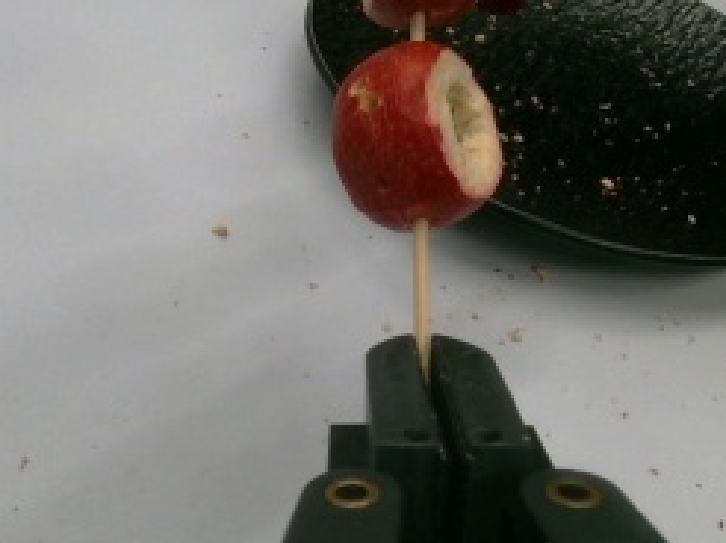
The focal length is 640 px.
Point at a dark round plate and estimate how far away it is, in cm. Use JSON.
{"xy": [680, 160], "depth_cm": 23.3}
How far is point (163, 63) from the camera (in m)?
0.232
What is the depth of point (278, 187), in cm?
20.2
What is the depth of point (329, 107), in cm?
23.3
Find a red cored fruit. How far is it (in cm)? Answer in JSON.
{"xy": [420, 166], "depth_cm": 8.6}
